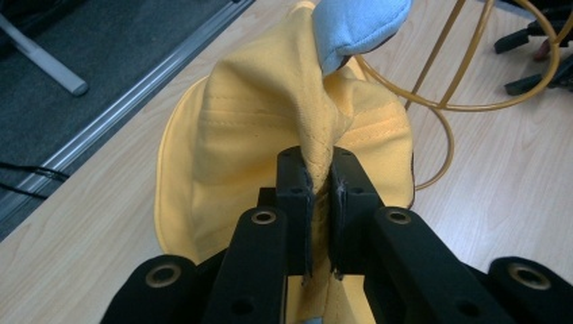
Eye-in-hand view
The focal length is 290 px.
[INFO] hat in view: 1.
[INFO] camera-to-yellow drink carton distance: No yellow drink carton in this image.
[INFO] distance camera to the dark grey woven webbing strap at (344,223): Dark grey woven webbing strap not found.
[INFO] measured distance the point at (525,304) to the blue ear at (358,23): 8.2 cm.
